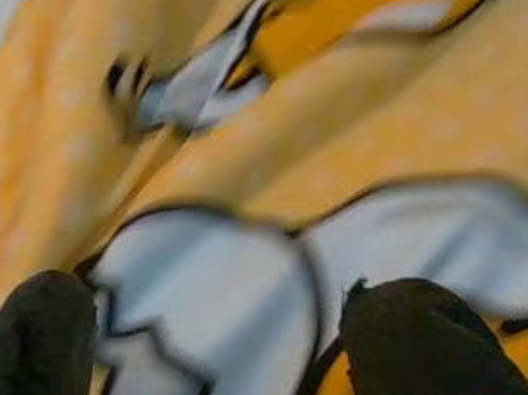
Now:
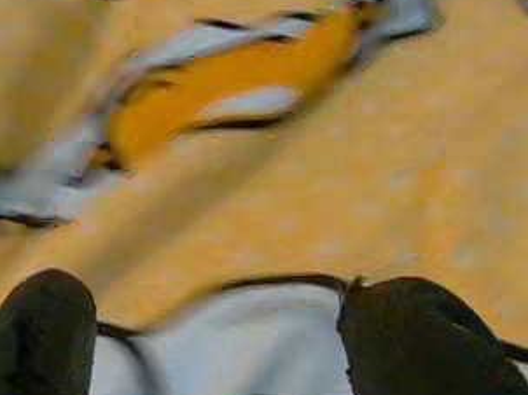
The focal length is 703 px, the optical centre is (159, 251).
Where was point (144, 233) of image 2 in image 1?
[297, 137]
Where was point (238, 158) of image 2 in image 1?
[390, 69]
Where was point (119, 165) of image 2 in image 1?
[270, 75]
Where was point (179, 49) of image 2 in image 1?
out of view
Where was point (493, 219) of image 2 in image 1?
out of view
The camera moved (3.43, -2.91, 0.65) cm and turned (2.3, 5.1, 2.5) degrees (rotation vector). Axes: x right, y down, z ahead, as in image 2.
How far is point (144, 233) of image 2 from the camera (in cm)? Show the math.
Same point in image 1: (297, 137)
Lens distortion: small
Corrected for the turn = (297, 137) rotated by (-2.3, -5.1, -2.5) degrees = (228, 163)
Disparity in x = 228 − 144 = 84 px
Pixels from centre = 228 − 159 = 69 px
Depth = (focal length × move right − pixels from centre × move ahead) / disparity = (703 × 3.43 − 69 × 0.65) / 84 = (2411.29 − 44.85) / 84 = 2366.44 / 84 = 28.2 cm
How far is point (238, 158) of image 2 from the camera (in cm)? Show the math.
Same point in image 1: (390, 69)
Lens distortion: small
Corrected for the turn = (390, 69) rotated by (-2.3, -5.1, -2.5) degrees = (313, 95)
Disparity in x = 313 − 238 = 75 px
Pixels from centre = 313 − 159 = 154 px
Depth = (focal length × move right − pixels from centre × move ahead) / disparity = (703 × 3.43 − 154 × 0.65) / 75 = (2411.29 − 100.1) / 75 = 2311.19 / 75 = 30.8 cm
